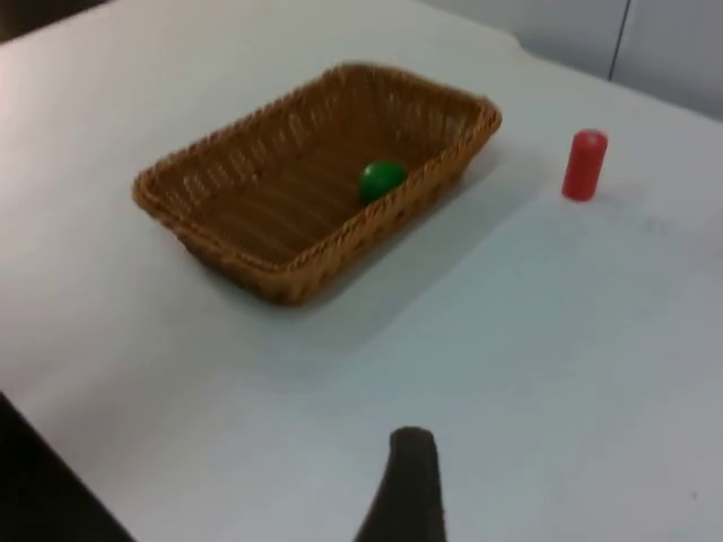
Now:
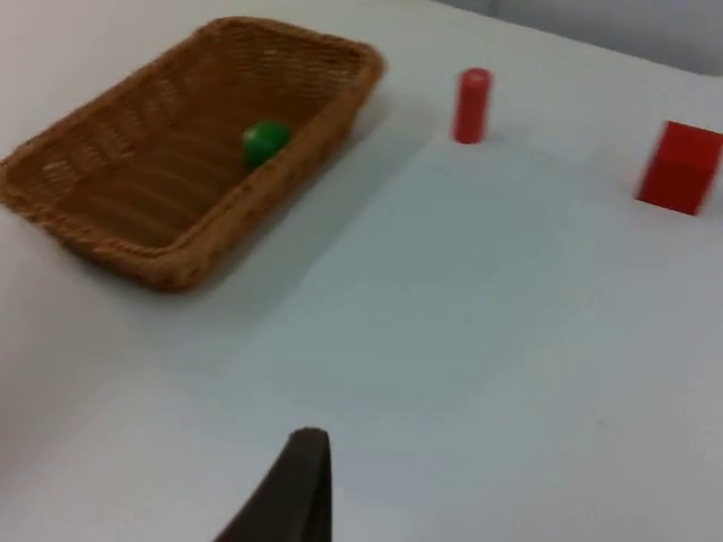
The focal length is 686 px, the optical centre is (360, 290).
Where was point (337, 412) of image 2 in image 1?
hidden
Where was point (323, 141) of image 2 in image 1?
[436, 184]
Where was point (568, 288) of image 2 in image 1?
[665, 352]
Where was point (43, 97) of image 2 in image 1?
[183, 119]
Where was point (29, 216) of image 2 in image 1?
[167, 221]
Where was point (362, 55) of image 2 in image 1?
[479, 108]
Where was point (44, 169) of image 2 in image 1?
[182, 182]
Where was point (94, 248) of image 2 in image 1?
[221, 258]
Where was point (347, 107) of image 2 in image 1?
[462, 155]
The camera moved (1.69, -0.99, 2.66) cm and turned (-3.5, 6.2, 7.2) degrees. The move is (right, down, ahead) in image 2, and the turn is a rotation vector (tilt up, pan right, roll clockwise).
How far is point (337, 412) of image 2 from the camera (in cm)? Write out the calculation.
Same point in image 1: hidden, so can't triangulate
Depth by eye ≈ 43.9 cm
